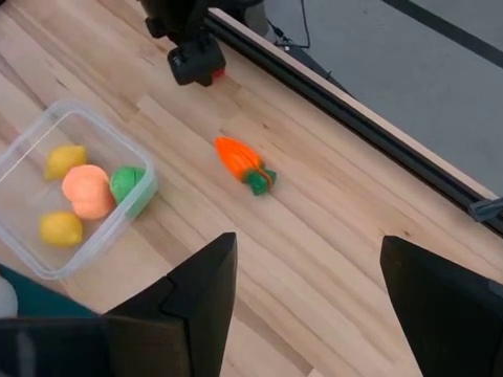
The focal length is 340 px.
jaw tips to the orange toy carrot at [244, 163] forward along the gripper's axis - 29.7 centimeters
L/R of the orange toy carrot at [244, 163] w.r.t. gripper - left
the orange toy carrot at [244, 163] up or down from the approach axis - down
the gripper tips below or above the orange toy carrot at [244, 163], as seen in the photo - below
